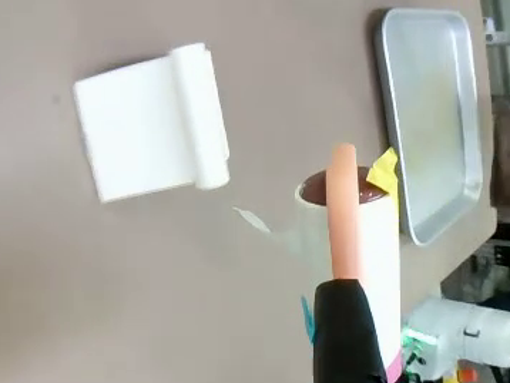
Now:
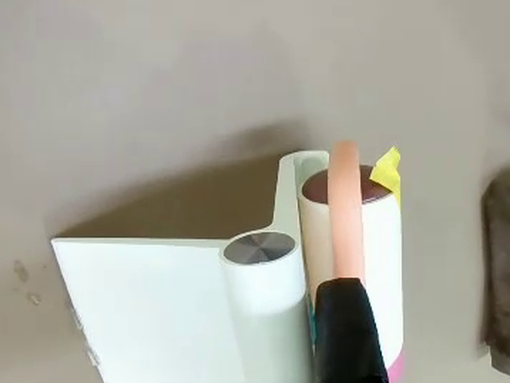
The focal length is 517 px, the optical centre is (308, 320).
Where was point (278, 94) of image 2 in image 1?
[178, 27]
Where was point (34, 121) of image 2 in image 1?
[67, 28]
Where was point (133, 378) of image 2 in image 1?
[115, 159]
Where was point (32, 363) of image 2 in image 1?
[56, 156]
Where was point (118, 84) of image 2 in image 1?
[104, 15]
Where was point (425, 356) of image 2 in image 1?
[288, 201]
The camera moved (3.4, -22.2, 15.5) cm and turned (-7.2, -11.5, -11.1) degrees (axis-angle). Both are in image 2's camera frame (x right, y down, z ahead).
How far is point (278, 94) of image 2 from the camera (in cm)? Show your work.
Match in image 1: (178, 27)
Lens distortion: too large to triangulate
Estimated depth ≈ 22.9 cm
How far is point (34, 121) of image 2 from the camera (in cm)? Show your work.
Match in image 1: (67, 28)
Lens distortion: too large to triangulate
Estimated depth ≈ 17.2 cm
